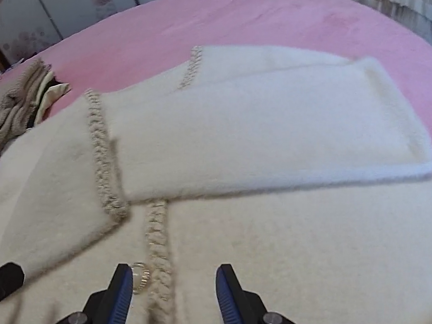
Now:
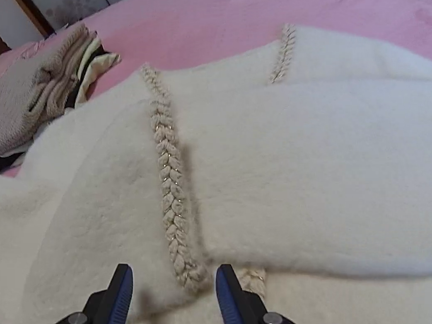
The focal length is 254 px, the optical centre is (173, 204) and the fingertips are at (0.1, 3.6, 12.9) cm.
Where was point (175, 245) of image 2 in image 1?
[102, 189]
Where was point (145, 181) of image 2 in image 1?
[84, 156]
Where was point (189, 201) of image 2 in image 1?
[112, 164]
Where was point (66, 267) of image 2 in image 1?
[31, 221]
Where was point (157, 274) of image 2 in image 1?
[91, 211]
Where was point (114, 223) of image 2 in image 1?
[65, 185]
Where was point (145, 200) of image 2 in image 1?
[84, 168]
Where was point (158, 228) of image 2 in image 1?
[92, 183]
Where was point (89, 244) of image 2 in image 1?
[47, 202]
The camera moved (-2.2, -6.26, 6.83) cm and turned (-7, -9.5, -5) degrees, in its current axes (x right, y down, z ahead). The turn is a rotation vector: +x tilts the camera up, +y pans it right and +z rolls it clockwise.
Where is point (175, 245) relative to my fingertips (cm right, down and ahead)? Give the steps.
In image 1: (102, 189)
Lens distortion: small
Without the rotation = (102, 189) rotated by (7, 9.5, 5) degrees = (148, 154)
Shift in y = 154 - 245 = -91 px
Pixels from centre = 154 - 204 = -50 px
Depth = (focal length · move down - pixels from centre · move ahead) / shift = (254 · (-6.26) - (-50) · 6.83) / (-91) = (-1590.04 - (-341.5)) / (-91) = -1248.54 / (-91) = 13.7 cm
Right of the camera = (x - centre x) · depth / focal length = (175 - 173) · 13.7 / 254 = 0.1 cm
Down from the camera = (y - centre y) · depth / focal length = (245 - 204) · 13.7 / 254 = 2.2 cm
From the fingertips = (right, down, depth) - fingertips = (0.1, 2.2, 13.7) - (0.1, 3.6, 12.9) = (0.0, -1.4, 0.8) cm
Between the fingers? maybe
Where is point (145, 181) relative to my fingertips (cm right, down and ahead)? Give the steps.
In image 1: (84, 156)
Lens distortion: small
Without the rotation = (84, 156) rotated by (7, 9.5, 5) degrees = (133, 120)
Shift in y = 120 - 181 = -61 px
Pixels from centre = 120 - 204 = -84 px
Depth = (focal length · move down - pixels from centre · move ahead) / shift = (254 · (-6.26) - (-84) · 6.83) / (-61) = (-1590.04 - (-573.72)) / (-61) = -1016.32 / (-61) = 16.7 cm
Right of the camera = (x - centre x) · depth / focal length = (145 - 173) · 16.7 / 254 = -1.8 cm
Down from the camera = (y - centre y) · depth / focal length = (181 - 204) · 16.7 / 254 = -1.5 cm
From the fingertips = (right, down, depth) - fingertips = (-1.8, -1.5, 16.7) - (0.1, 3.6, 12.9) = (-1.9, -5.1, 3.8) cm
Between the fingers? no
